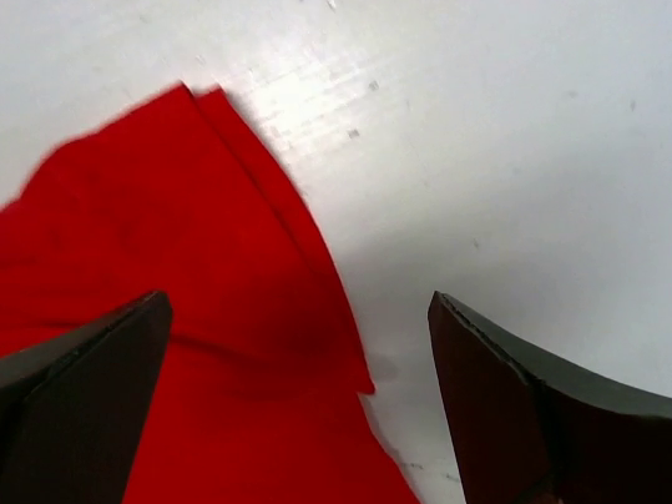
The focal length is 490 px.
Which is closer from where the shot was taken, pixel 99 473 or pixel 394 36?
pixel 99 473

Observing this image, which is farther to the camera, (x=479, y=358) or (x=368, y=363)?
(x=368, y=363)

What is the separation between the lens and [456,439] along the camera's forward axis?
125 millimetres

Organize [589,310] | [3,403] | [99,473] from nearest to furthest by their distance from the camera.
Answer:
[3,403] < [99,473] < [589,310]

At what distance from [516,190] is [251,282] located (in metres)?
0.127

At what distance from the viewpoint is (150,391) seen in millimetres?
133

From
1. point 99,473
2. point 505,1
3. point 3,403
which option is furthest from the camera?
point 505,1

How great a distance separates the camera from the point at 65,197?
0.222 m

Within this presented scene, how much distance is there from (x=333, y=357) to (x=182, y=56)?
0.153m

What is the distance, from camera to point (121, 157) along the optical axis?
0.718 ft

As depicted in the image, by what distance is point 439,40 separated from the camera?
209 millimetres

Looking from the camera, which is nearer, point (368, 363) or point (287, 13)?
point (287, 13)

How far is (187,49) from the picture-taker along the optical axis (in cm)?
21.2

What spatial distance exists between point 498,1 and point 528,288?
0.125m

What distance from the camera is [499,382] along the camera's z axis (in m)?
0.096

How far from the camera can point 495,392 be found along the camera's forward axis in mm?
98

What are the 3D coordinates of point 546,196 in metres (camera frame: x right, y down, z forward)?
(0.093, -0.025, 0.218)

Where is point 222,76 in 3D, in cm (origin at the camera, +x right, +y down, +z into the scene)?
(-5.0, -7.7, 21.3)

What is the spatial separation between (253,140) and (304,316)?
0.083 meters

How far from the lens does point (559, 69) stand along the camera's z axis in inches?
8.26

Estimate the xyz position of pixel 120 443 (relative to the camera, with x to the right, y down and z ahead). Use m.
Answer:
(-0.051, 0.045, 0.112)

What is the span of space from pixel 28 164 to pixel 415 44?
0.605 ft

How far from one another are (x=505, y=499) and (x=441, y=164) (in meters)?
0.152
